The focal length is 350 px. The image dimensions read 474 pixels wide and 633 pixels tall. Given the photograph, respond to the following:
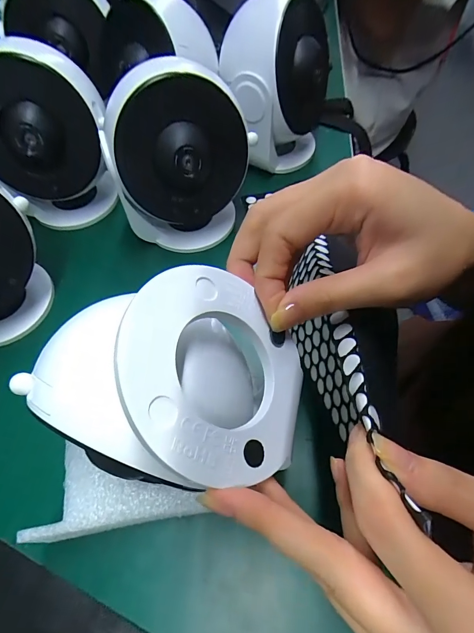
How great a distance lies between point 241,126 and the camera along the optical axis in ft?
0.89

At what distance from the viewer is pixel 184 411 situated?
11.6 centimetres

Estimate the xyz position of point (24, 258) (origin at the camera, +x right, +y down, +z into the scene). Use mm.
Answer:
(-153, -40, 261)

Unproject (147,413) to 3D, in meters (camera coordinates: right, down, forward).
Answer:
(-0.028, 0.031, 0.108)

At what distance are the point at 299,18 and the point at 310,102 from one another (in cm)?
6.3

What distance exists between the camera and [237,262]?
0.16 m

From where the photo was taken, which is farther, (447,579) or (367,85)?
(367,85)

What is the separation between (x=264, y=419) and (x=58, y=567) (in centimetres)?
17.6

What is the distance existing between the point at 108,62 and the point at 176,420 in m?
0.38

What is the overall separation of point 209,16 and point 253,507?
502mm

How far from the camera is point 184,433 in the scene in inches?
4.43

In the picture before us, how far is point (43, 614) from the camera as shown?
18.3 cm

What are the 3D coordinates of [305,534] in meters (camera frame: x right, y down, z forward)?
(0.022, 0.069, 0.105)

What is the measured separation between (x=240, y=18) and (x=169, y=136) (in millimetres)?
151

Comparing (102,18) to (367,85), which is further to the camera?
(367,85)

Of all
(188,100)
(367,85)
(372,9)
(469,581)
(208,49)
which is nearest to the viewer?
(469,581)

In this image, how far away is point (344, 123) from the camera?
421mm

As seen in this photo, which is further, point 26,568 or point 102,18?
point 102,18

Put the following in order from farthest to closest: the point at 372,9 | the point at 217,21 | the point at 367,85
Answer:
the point at 367,85 → the point at 372,9 → the point at 217,21

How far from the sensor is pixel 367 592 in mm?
95

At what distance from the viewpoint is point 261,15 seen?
30.5cm

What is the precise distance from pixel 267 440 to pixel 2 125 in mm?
307

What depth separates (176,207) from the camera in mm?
292
